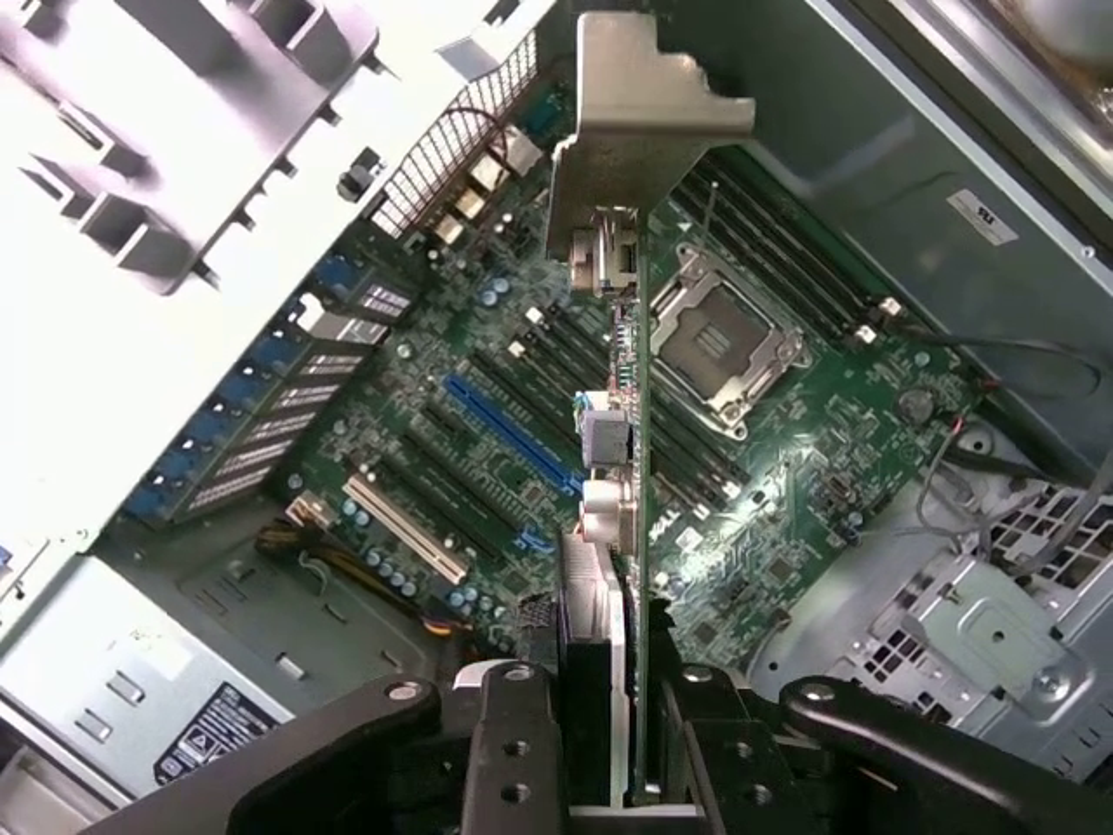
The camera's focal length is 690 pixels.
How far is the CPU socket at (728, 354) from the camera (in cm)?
39.8
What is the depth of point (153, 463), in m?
0.25
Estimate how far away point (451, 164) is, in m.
0.34
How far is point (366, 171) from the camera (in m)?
0.24
